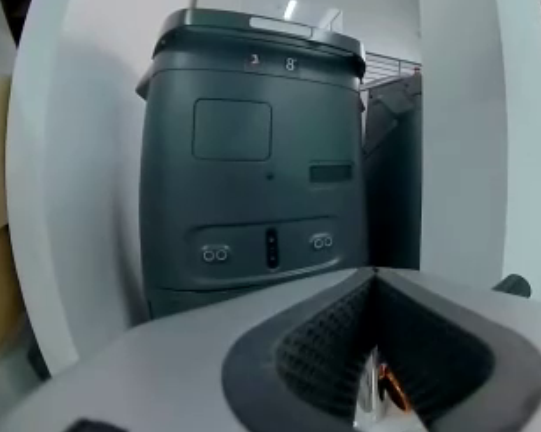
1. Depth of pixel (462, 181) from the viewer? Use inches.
16.7 in
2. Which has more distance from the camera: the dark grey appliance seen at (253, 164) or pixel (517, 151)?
the dark grey appliance seen at (253, 164)
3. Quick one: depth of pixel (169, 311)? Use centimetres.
62.5 cm
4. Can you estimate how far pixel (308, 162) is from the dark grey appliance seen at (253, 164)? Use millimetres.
118 mm
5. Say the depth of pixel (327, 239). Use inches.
24.7 in
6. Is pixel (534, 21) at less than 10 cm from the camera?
nope
